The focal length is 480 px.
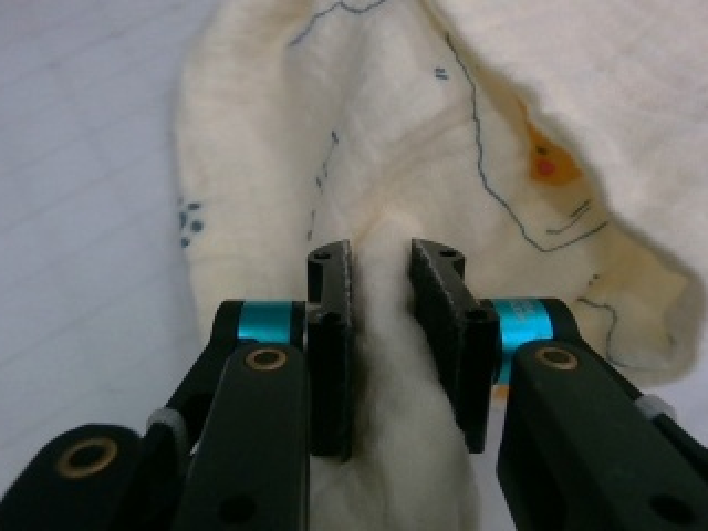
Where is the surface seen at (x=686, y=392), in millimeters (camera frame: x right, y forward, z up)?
(67, 100, -26)

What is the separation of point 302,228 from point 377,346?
0.135 ft

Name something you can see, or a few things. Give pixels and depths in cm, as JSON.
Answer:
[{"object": "cloth", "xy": [394, 133], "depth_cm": 12.6}]

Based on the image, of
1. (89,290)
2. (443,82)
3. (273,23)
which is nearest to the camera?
(89,290)

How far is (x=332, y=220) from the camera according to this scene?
4.50 inches

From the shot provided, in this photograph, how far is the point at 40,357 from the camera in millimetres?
115

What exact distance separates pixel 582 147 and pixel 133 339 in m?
0.121

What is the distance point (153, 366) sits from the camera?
0.113m

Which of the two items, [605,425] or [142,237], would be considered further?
[142,237]

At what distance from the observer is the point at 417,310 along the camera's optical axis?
0.098m

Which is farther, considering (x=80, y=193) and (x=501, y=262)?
(x=80, y=193)

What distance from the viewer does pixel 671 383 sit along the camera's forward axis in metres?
0.091

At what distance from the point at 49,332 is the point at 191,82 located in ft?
0.279

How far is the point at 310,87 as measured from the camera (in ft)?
0.490

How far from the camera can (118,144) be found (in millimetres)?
144

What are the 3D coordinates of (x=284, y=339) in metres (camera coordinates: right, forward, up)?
(-0.012, 0.081, -0.013)

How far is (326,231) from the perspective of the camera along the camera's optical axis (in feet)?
0.371

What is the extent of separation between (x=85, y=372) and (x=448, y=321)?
8.8cm
